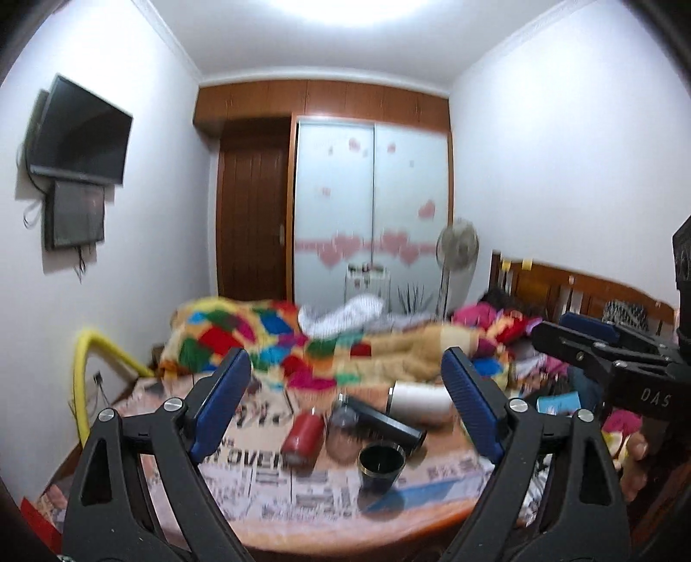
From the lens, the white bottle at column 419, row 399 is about 49.4 centimeters away.
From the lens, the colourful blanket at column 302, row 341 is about 105.6 centimeters away.
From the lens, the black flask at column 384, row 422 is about 45.0 centimeters away.
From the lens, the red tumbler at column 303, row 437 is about 40.8 centimeters away.
